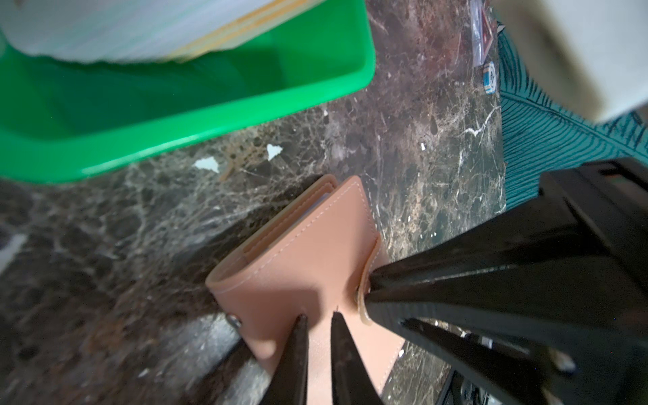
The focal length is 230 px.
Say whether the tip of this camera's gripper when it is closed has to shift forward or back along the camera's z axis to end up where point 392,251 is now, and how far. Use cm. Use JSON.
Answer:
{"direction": "forward", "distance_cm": 7.3}

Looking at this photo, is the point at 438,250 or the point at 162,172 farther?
the point at 438,250

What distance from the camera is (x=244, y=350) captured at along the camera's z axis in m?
0.092

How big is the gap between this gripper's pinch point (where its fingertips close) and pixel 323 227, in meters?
0.038

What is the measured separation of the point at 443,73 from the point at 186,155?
0.806ft

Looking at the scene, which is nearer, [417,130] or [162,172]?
[162,172]

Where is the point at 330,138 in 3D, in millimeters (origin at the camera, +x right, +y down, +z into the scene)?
(7, -29, 123)

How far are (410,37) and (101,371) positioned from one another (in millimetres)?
243

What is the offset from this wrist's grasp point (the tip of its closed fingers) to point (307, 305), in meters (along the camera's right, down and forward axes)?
(-0.003, -0.008, 0.000)

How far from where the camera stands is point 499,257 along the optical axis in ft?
0.276

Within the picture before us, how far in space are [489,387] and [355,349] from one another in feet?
0.198

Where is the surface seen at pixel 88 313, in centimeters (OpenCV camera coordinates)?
(-6.3, 3.1, 6.3)

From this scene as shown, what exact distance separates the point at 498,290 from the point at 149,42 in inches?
4.73

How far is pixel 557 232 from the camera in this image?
7.4 cm

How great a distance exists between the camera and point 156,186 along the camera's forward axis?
0.073 meters

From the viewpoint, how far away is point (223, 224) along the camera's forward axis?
8.7cm

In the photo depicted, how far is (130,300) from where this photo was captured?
69 mm

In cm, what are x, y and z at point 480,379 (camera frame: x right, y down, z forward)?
(6.3, 6.7, 8.8)

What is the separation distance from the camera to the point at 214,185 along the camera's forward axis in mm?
84

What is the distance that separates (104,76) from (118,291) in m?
0.058

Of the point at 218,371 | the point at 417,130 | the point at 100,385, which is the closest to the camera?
the point at 100,385

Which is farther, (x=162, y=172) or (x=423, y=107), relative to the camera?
(x=423, y=107)

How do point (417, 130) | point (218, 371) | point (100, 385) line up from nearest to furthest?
point (100, 385)
point (218, 371)
point (417, 130)

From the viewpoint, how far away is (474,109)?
29.4cm

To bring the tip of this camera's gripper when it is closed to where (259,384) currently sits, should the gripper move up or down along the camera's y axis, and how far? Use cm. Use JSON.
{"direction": "down", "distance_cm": 2.4}

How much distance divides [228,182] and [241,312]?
0.044 m

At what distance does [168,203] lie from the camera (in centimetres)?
7.5
